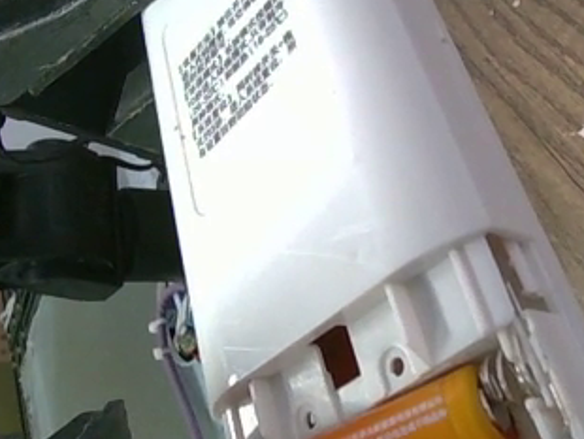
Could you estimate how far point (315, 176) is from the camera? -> approx. 9.5 centimetres
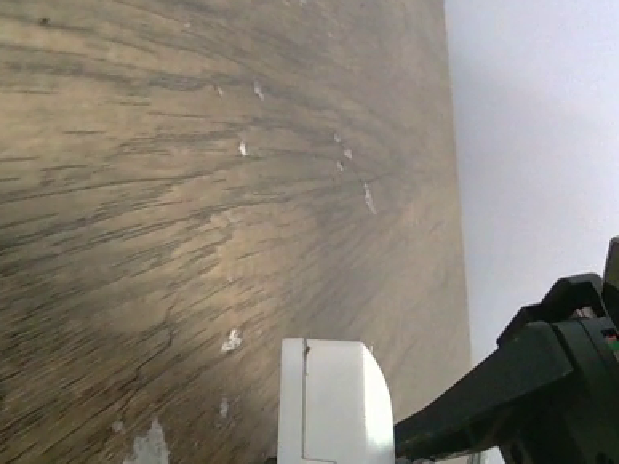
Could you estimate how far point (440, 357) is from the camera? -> approx. 48.5 centimetres
